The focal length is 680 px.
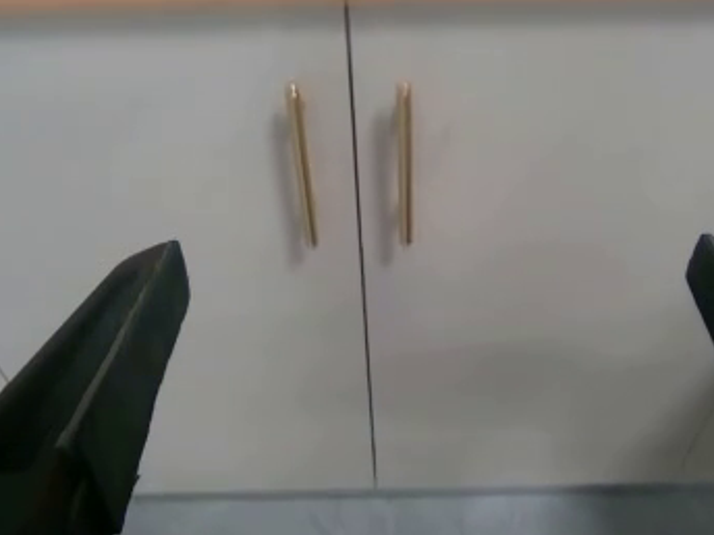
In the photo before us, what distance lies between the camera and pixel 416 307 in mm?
686

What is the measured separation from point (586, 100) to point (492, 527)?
732 mm

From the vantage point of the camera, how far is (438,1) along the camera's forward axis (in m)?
0.47

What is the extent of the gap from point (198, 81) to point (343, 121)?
113 mm

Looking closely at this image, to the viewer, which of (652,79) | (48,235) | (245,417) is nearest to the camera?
(652,79)

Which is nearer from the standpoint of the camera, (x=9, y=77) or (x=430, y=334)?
(x=9, y=77)

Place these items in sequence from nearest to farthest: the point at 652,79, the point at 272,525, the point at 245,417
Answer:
the point at 652,79, the point at 245,417, the point at 272,525

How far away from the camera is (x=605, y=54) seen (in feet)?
1.61

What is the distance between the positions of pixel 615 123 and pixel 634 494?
725 millimetres

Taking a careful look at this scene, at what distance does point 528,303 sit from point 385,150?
0.779 ft

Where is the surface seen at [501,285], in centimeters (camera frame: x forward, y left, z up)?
(66.0, -14.3, -1.7)

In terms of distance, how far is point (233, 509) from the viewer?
1.07m

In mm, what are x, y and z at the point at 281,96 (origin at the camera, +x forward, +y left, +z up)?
(522, 58, 131)

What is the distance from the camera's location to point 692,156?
0.55 metres

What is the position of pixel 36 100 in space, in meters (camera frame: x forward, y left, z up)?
(0.531, 0.247, 0.129)

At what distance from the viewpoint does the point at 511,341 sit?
720 mm

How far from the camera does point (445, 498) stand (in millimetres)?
1056

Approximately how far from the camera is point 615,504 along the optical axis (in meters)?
1.02

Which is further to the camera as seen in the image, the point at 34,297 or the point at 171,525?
the point at 171,525

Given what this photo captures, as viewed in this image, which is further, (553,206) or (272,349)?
(272,349)

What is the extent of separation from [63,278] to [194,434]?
0.28 m

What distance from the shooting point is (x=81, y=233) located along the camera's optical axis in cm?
62.3

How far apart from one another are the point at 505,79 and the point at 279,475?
635 millimetres
